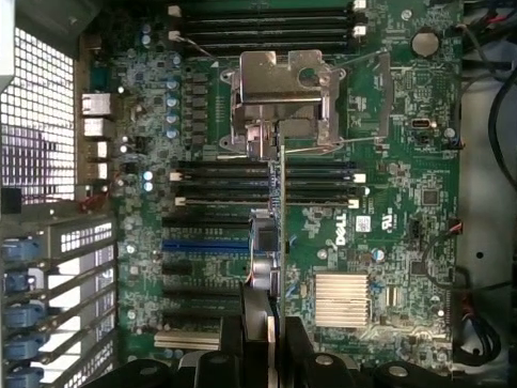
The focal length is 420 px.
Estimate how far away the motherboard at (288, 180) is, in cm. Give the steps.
True size: about 28.6 cm
Opposite edges: (109, 177), (457, 183)
Size in pixels = sqrt((457 - 109)^2 + (183 - 177)^2) = 348 px
Depth = focal length * true size / size in pixels = 420 * 28.6 / 348 = 34.5 cm
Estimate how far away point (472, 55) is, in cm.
33.0
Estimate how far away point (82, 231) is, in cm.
30.3
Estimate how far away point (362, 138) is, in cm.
33.8
